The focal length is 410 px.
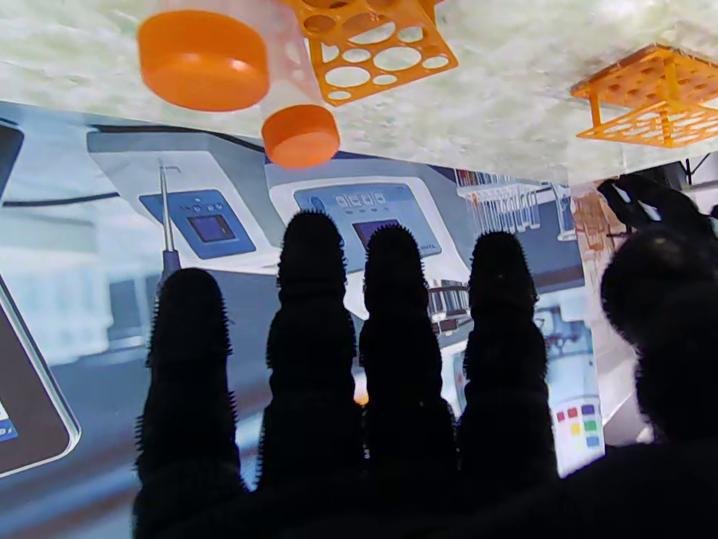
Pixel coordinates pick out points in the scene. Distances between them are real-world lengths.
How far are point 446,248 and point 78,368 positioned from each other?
2.340 feet

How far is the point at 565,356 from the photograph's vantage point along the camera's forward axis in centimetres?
125.3

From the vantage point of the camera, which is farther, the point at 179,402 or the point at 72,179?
the point at 72,179

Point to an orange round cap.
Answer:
(202,60)

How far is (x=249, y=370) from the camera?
1.972ft

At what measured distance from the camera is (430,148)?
0.602 meters

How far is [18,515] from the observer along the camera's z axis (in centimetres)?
43.9

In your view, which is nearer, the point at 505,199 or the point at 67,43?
the point at 67,43

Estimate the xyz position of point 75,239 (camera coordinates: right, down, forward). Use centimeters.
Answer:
(-32.5, -3.4, 50.4)

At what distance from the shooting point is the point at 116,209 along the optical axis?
0.532m

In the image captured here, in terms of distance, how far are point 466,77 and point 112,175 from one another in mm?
436

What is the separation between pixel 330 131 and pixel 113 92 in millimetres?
296

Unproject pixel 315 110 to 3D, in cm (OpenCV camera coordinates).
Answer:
(-1.9, -7.0, 18.3)

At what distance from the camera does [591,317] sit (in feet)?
4.217

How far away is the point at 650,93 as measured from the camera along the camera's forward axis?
436 millimetres

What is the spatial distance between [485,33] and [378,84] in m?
0.115

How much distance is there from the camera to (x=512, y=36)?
0.325 meters

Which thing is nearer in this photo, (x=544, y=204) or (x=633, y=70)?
(x=633, y=70)
